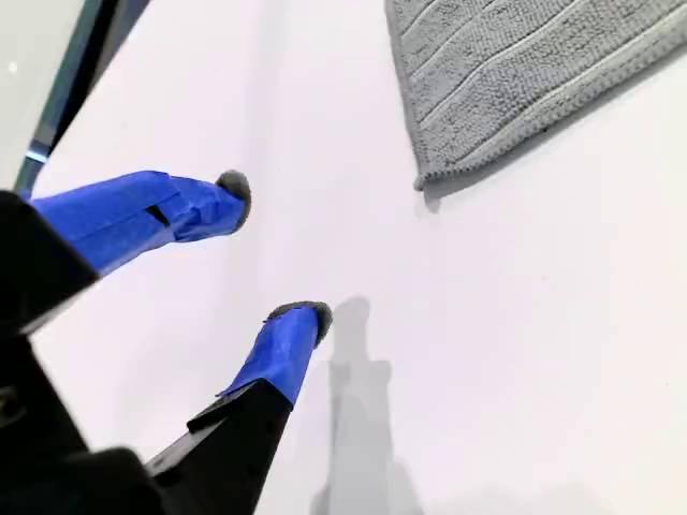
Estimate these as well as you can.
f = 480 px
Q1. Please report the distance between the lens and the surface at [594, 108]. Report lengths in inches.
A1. 4.8 inches.

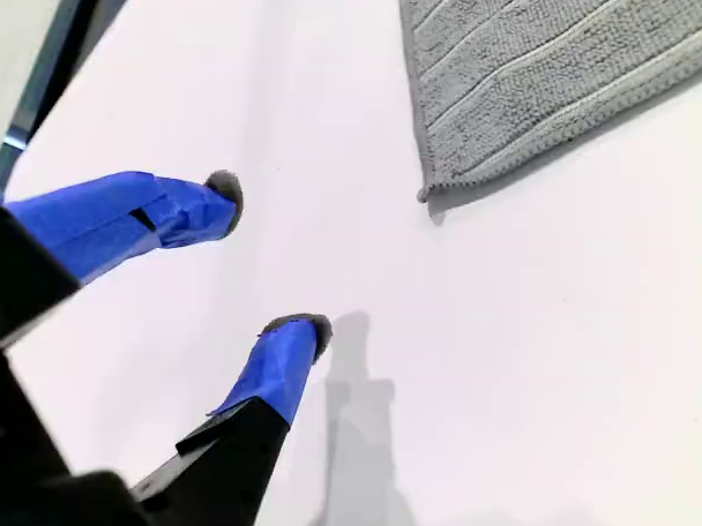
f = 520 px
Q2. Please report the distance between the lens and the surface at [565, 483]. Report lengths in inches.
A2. 4.4 inches.

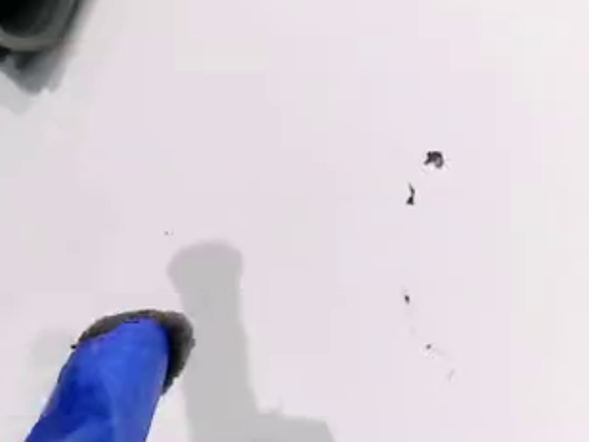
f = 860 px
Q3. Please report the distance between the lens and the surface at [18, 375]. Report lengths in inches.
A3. 8.4 inches.

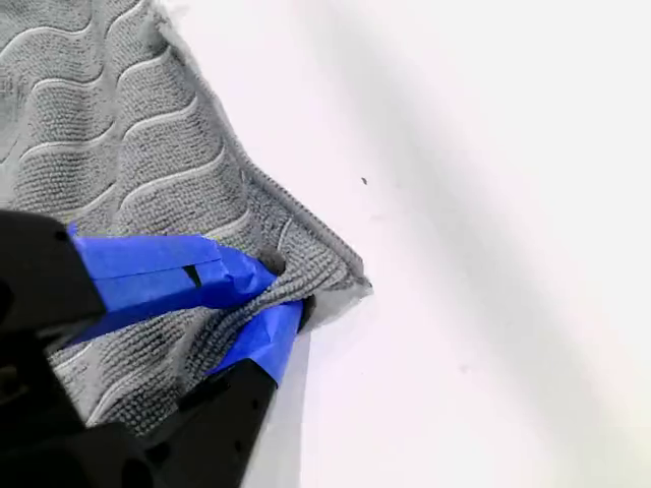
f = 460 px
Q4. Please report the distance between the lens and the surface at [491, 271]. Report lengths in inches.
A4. 5.3 inches.

